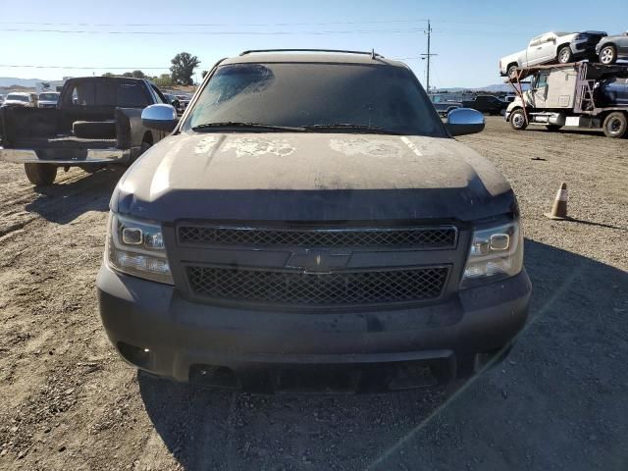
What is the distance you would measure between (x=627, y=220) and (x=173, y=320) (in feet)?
22.2

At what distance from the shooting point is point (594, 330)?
3355 millimetres

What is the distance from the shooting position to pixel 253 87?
134 inches

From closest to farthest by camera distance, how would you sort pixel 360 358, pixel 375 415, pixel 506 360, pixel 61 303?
pixel 360 358 < pixel 375 415 < pixel 506 360 < pixel 61 303

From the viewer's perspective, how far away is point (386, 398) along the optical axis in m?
2.56

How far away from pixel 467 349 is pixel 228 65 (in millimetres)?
2865

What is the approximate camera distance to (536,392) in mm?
2652

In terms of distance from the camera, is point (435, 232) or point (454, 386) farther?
point (454, 386)

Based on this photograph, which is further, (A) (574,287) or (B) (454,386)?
(A) (574,287)

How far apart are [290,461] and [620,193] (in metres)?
8.59

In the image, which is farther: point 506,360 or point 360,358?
point 506,360

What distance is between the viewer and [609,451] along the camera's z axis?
2.22 m

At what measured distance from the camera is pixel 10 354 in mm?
2924

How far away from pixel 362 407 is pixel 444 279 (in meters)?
0.92

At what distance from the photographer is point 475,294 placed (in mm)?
2076

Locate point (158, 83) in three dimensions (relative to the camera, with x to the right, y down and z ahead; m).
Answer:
(-25.92, -25.26, 77.06)

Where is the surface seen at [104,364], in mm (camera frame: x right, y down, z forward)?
(-1285, 791, 2836)

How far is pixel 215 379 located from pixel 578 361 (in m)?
2.33

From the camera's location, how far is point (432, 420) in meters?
2.41

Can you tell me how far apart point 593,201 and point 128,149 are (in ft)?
25.1

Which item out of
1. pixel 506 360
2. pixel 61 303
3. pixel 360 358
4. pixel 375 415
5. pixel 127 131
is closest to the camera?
pixel 360 358

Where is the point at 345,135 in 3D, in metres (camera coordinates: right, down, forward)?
(0.20, -0.63, 2.92)

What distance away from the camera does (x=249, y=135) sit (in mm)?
2844
